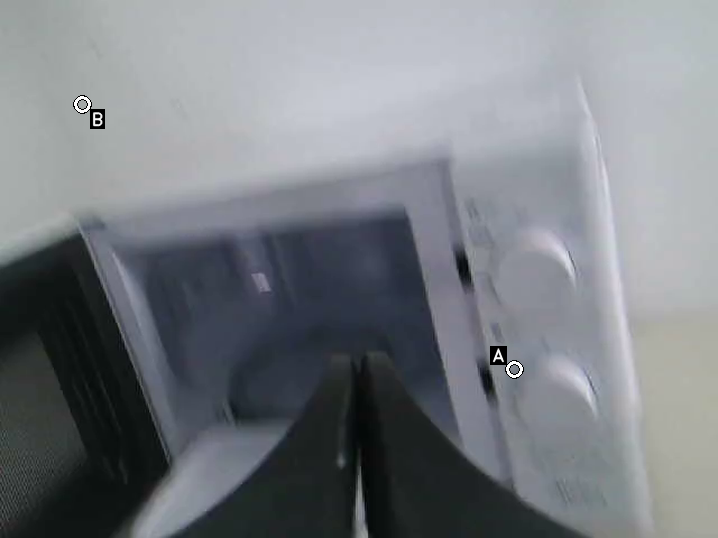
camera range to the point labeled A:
358 mm.
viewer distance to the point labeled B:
814 mm.
